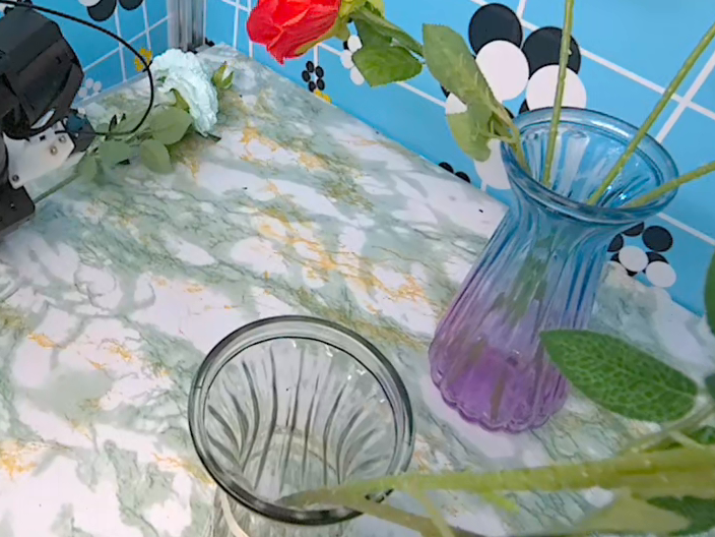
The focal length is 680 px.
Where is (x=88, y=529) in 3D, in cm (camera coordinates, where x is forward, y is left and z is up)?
(45.3, 18.8, -17.2)

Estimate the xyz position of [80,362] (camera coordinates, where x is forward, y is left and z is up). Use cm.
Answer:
(54.2, 23.3, -7.5)

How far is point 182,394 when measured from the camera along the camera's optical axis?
1.788 ft

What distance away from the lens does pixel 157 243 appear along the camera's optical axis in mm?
655

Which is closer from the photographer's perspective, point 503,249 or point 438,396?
point 503,249

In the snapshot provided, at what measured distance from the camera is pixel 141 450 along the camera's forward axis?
1.652ft

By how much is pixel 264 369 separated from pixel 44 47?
1.029 ft

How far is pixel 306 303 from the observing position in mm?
645

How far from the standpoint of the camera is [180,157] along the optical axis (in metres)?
0.76

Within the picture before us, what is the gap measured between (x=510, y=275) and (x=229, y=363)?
0.23 metres

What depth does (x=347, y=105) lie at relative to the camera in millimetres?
847

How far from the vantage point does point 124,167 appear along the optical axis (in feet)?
2.38

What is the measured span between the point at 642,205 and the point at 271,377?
0.795 feet

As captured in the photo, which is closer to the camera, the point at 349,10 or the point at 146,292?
the point at 349,10

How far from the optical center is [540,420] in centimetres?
58.3

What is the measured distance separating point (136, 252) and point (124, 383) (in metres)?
0.15

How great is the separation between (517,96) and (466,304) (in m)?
0.26

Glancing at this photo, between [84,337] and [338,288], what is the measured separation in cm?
24.3

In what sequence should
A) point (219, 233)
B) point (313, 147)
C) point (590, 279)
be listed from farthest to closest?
1. point (313, 147)
2. point (219, 233)
3. point (590, 279)

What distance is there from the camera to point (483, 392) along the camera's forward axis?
1.782 ft

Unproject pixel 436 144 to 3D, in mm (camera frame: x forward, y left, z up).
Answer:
(794, -79, 129)

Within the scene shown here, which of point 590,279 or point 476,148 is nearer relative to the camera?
point 476,148

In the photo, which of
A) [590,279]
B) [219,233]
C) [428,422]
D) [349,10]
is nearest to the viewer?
[349,10]
